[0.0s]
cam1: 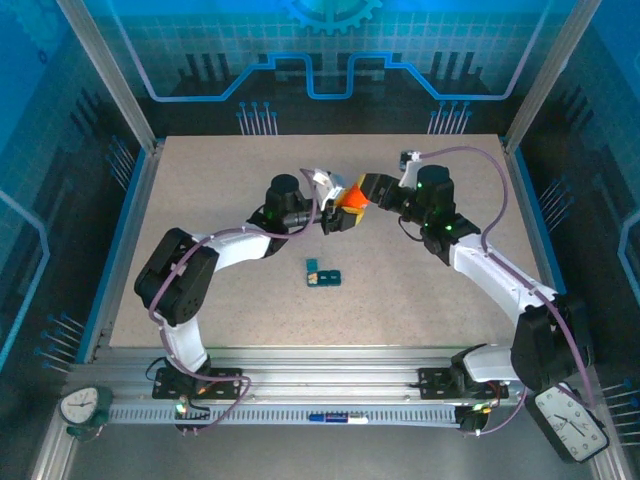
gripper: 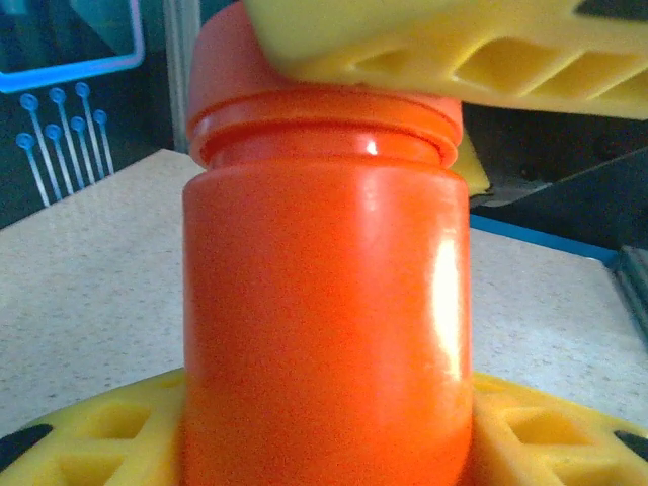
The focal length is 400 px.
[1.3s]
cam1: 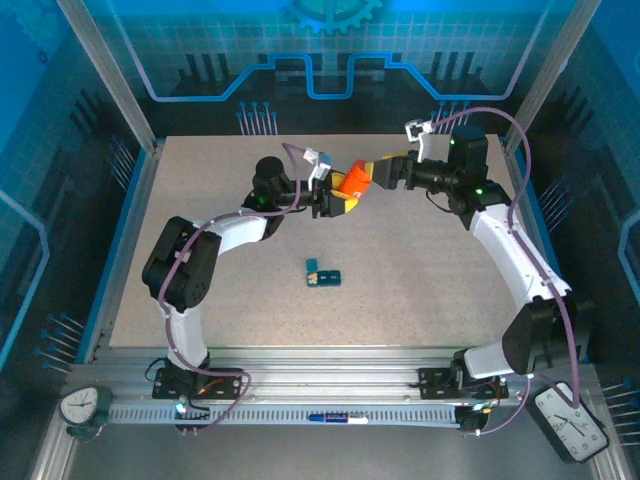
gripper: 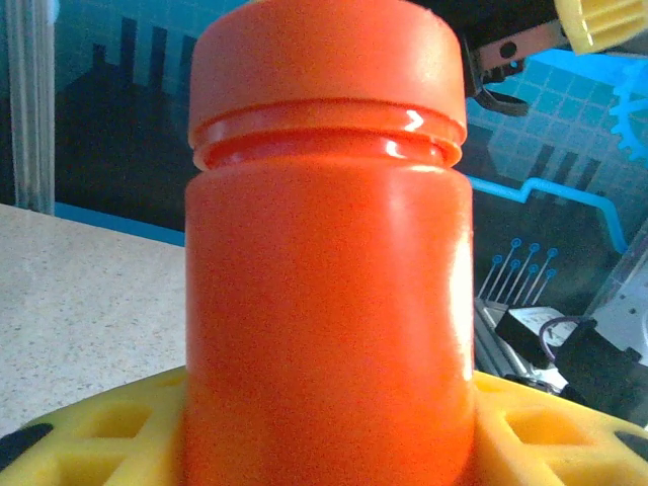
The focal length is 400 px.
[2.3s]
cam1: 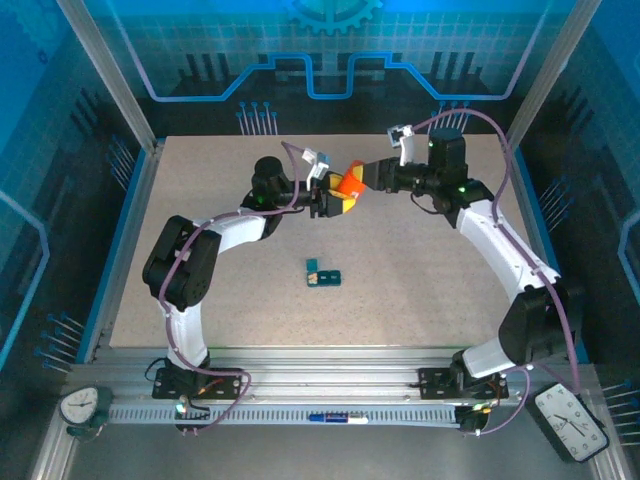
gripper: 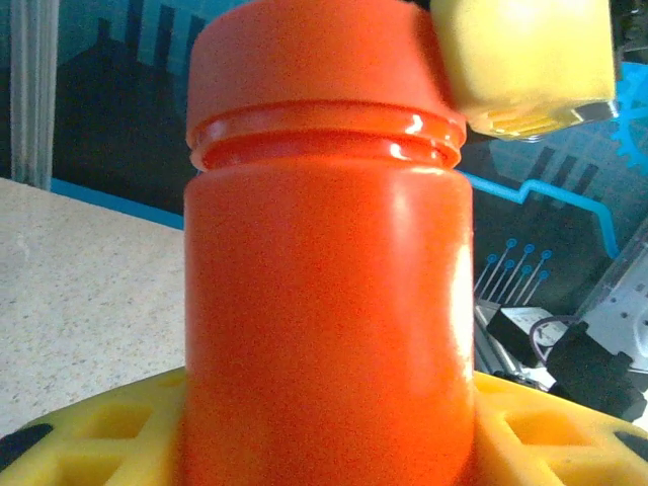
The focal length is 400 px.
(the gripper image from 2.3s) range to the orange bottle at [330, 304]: 2 inches
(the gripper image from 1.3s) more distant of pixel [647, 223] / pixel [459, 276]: Pixel [647, 223]
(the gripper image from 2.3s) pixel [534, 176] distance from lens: 26 inches
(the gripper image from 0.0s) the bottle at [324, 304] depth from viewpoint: 2 inches
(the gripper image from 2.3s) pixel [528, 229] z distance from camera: 27 inches
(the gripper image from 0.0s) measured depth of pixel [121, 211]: 20 inches
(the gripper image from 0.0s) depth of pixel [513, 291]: 18 inches
